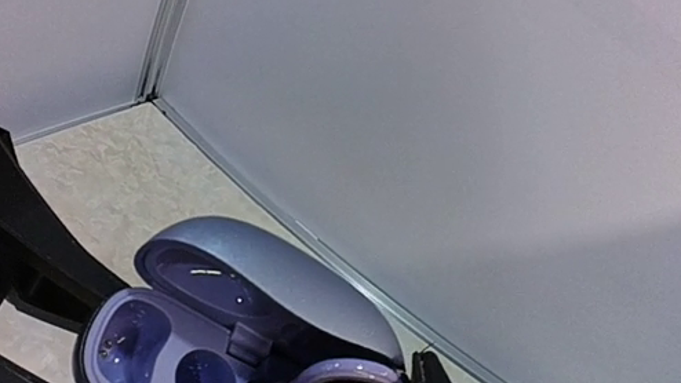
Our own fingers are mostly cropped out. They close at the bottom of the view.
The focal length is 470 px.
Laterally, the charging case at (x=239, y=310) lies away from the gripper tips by 2.8 cm to the left.
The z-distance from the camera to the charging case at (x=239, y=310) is 8.4 cm.
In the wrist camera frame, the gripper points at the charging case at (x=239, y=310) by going up.
